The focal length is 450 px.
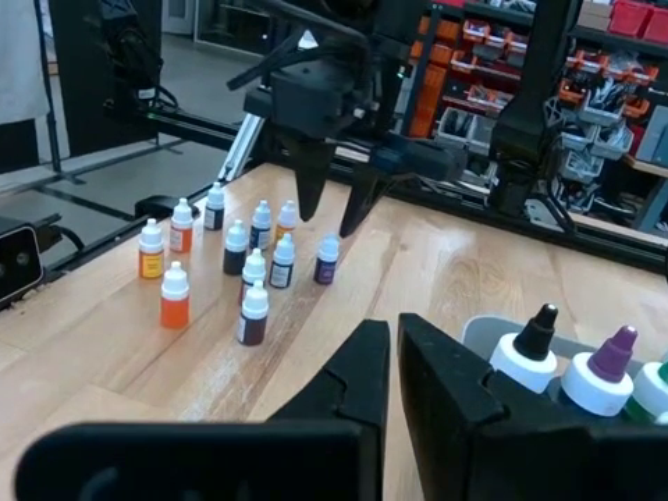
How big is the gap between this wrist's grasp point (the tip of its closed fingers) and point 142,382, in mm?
219

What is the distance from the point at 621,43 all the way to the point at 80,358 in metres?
2.222

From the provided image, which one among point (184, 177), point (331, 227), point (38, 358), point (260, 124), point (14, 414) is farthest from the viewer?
point (184, 177)

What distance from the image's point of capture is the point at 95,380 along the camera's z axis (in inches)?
10.60

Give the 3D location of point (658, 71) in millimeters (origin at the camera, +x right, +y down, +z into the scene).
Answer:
(1351, -743, 1807)

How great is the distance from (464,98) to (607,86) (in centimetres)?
62.5

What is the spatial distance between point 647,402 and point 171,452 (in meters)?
0.231

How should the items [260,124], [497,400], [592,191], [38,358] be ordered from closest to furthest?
1. [497,400]
2. [38,358]
3. [260,124]
4. [592,191]

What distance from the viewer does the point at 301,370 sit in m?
0.308

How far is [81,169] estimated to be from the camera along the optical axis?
260.9 cm

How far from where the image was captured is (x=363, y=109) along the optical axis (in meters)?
0.315

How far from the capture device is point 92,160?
107.31 inches

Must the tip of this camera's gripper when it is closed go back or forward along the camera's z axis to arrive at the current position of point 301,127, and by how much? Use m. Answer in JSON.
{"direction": "forward", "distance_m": 0.181}

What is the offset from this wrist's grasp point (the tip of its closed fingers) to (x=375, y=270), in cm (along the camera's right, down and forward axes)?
(2.7, 0.1, 34.2)

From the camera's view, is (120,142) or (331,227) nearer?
(331,227)

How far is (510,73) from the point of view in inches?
81.13

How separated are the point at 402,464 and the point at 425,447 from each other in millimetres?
195

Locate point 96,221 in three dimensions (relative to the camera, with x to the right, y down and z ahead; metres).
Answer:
(-1.096, -0.132, 2.115)

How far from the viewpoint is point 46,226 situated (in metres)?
0.345

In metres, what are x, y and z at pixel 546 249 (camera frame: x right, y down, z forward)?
(0.283, -0.001, 0.588)

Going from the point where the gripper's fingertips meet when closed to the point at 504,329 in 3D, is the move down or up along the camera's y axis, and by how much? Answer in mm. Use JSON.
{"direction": "down", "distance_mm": 27}

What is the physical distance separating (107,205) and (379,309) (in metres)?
2.232

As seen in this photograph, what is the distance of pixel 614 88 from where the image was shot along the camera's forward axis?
187.2cm

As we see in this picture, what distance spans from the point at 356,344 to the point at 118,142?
10.690 feet

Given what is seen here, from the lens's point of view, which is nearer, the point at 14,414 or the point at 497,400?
the point at 497,400

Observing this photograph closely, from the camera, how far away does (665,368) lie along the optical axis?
20.2 centimetres
